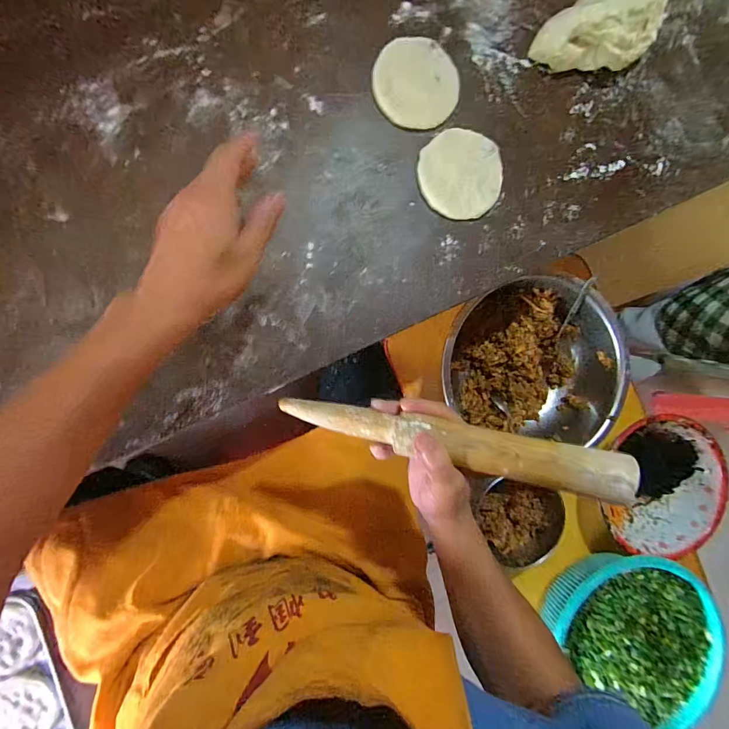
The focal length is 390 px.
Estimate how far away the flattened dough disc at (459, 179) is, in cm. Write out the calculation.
Endpoints: (459, 127), (459, 221)
Real span ≈ 10.7 cm
Span in pixels = 221 − 127 = 94 px
Distance = focal length × real span / span in pixels = 390 × 10.7 / 94 = 44.4 cm
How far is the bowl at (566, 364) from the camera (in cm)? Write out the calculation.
Endpoints: (441, 360), (628, 360)
Real span ≈ 29.1 cm
Span in pixels = 628 − 441 = 187 px
Distance = focal length × real span / span in pixels = 390 × 29.1 / 187 = 60.7 cm
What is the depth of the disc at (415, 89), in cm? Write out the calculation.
Endpoints: (417, 36), (417, 130)
Real span ≈ 10.7 cm
Span in pixels = 130 − 36 = 94 px
Distance = focal length × real span / span in pixels = 390 × 10.7 / 94 = 44.4 cm
